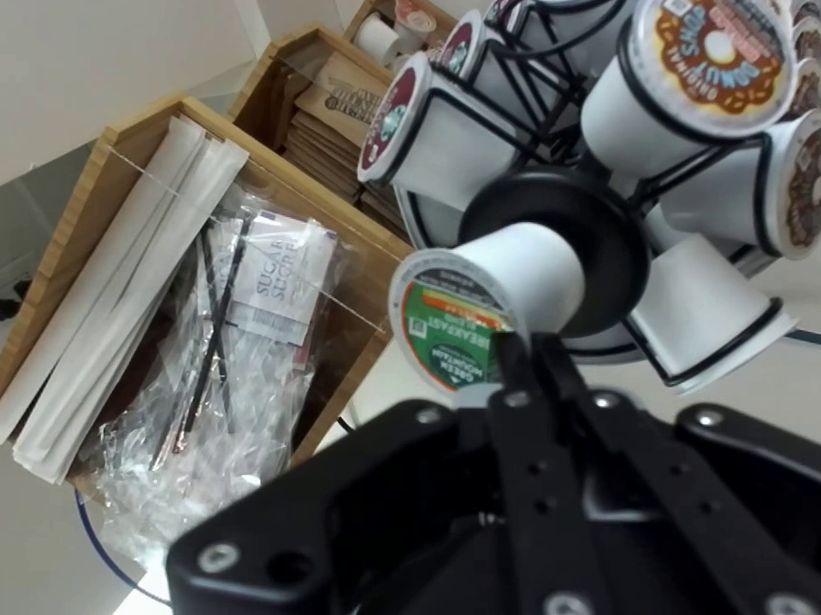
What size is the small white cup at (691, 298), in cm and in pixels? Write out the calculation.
True size ≈ 4.5 cm
Endpoints: (660, 256), (741, 365)
Size in the image = √((741 − 660)² + (365 − 256)²) = 136 px
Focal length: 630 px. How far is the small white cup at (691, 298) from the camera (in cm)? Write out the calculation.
Distance = focal length × true size / size in the image = 630 × 4.5 / 136 = 20.8 cm
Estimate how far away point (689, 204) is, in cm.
22.9
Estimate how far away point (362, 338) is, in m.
0.340
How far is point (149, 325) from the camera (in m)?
0.352
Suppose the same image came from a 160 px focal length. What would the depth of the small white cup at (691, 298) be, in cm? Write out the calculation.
Distance = focal length × true size / size in the image = 160 × 4.5 / 136 = 5.3 cm
